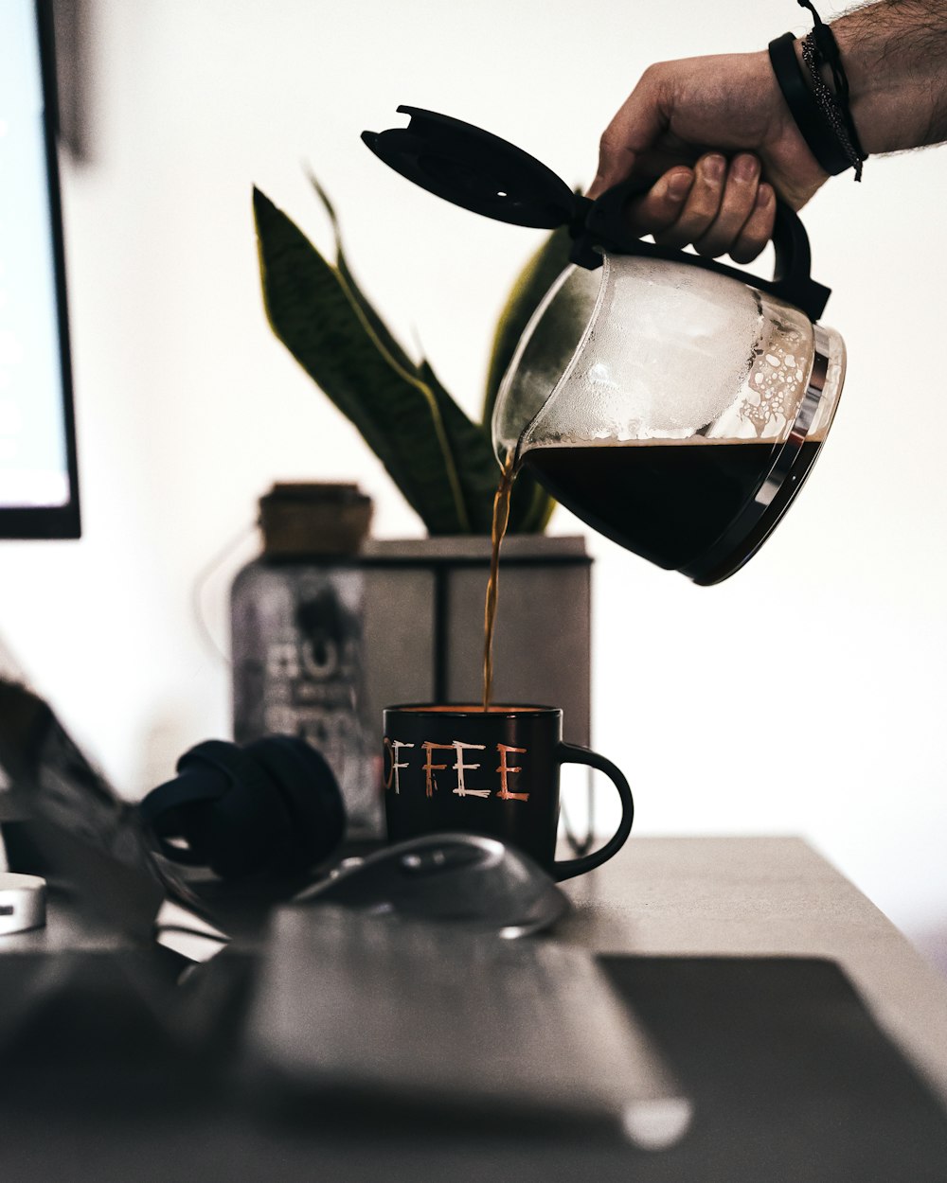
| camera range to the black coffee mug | 73.7 centimeters |
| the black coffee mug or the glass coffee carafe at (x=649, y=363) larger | The glass coffee carafe |
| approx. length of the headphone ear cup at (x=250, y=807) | 10.2 centimeters |
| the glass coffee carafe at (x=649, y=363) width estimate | 17.4 centimeters |
